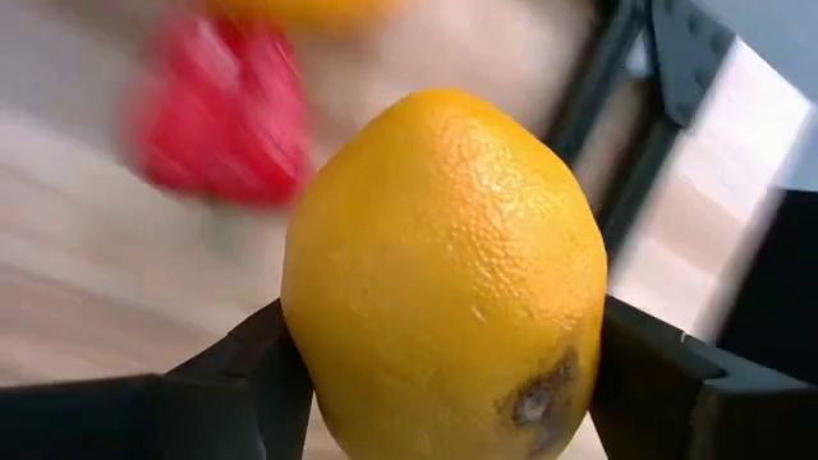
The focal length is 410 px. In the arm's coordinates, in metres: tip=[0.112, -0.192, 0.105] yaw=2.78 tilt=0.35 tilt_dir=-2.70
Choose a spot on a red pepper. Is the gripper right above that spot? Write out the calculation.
Red pepper: pixel (220, 119)
Where the gripper would land: (456, 302)
Gap right in the image ≈ -0.067 m
Gap up in the image ≈ 0.054 m
Image right, in the arm's axes = (cos(yaw), sin(yaw)) = (cos(2.78), sin(2.78)) = (-0.935, 0.354)
Image up, in the arm's axes = (-sin(yaw), cos(yaw)) = (-0.354, -0.935)
Move = gap right * image right + gap up * image up = -0.067 * (-0.935, 0.354) + 0.054 * (-0.354, -0.935) = (0.044, -0.074) m
Goal = tip + move = (0.112, -0.192) + (0.044, -0.074) = (0.156, -0.266) m
Length of the move = sqrt(0.044^2 + (-0.074)^2) = 0.086 m
Lined up (within 0.02 m)? 0.086 >= 0.02, so no
